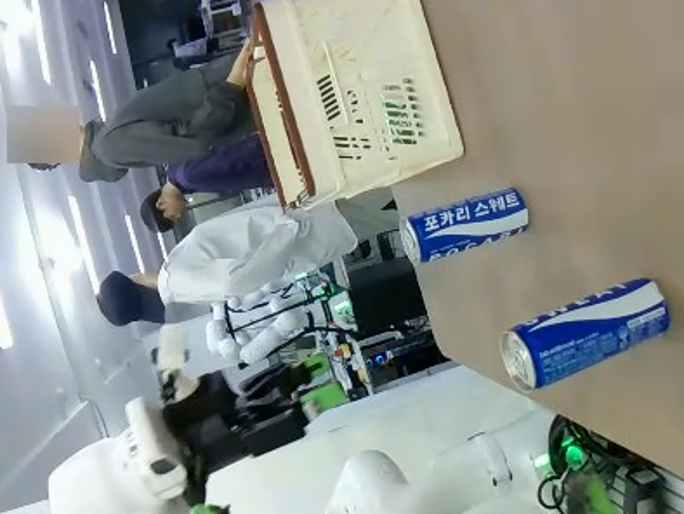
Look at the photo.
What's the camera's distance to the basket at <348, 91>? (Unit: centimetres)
71.0 centimetres
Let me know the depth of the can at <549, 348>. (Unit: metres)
0.453 metres
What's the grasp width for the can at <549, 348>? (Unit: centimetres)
5.0 centimetres
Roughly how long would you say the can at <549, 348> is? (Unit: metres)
0.140 metres
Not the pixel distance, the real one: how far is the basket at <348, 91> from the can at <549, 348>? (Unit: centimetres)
43.5 centimetres
